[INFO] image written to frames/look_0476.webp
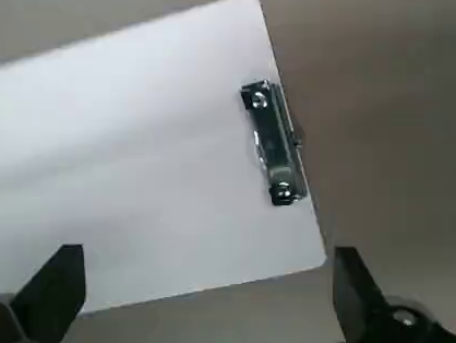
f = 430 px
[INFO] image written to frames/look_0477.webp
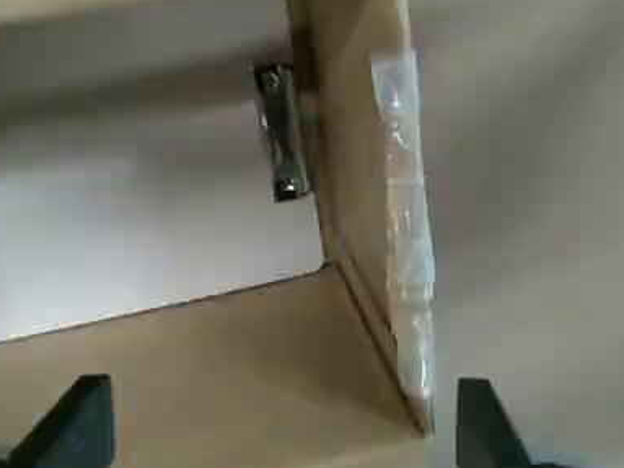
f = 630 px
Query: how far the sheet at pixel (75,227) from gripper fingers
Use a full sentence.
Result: Right now, the sheet at pixel (75,227) is 32.7 centimeters from the gripper tips.
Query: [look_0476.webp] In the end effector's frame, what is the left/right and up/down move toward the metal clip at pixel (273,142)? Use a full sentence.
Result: The alignment correction needed for the metal clip at pixel (273,142) in the gripper's frame is 3.4 centimeters right and 1.2 centimeters up.
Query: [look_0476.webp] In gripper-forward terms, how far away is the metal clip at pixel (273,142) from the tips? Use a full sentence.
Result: Depth-wise, along the approach, the metal clip at pixel (273,142) lies in front of the fingers by 15.5 centimeters.
